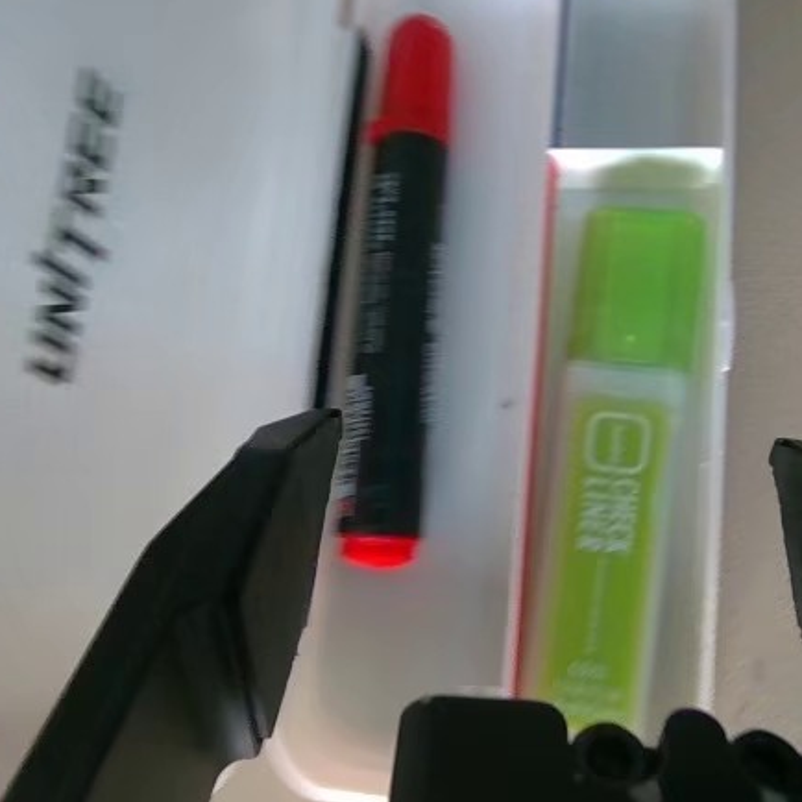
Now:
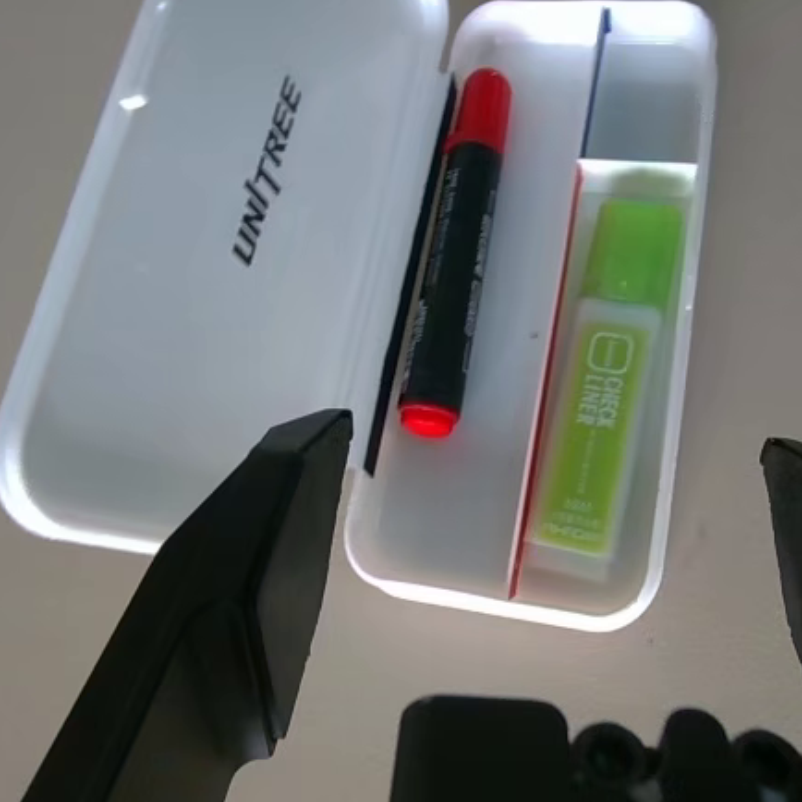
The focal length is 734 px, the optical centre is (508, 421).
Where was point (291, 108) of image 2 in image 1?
[101, 118]
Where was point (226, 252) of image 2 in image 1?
[17, 370]
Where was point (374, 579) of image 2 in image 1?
[317, 789]
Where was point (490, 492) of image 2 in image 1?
[465, 639]
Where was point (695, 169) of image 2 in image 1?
[719, 154]
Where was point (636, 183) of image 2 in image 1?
[635, 177]
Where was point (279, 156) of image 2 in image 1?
[95, 200]
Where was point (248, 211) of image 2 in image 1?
[49, 300]
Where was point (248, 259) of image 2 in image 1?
[59, 374]
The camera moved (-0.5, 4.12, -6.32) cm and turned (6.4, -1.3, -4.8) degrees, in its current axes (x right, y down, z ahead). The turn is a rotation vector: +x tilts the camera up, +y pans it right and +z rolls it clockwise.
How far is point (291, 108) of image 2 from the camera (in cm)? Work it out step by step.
Match in image 1: (101, 118)
Lens distortion: small
With the camera's turn undone = (101, 118) rotated by (-6.4, 1.3, 4.8) degrees = (160, 183)
Disparity in x = 160 - 291 = -131 px
Pixels from centre = 160 - 508 = -348 px
Depth = (focal length * move right - pixels from centre * move ahead) / disparity = (734 * (-0.5) - (-348) * (-6.32)) / (-131) = (-367 - 2199.36) / (-131) = -2566.36 / (-131) = 19.6 cm
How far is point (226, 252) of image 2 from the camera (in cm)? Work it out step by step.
Match in image 1: (17, 370)
Lens distortion: small
With the camera's turn undone = (17, 370) rotated by (-6.4, 1.3, 4.8) degrees = (45, 413)
Disparity in x = 45 - 226 = -181 px
Pixels from centre = 45 - 508 = -463 px
Depth = (focal length * move right - pixels from centre * move ahead) / disparity = (734 * (-0.5) - (-463) * (-6.32)) / (-181) = (-367 - 2926.16) / (-181) = -3293.16 / (-181) = 18.2 cm
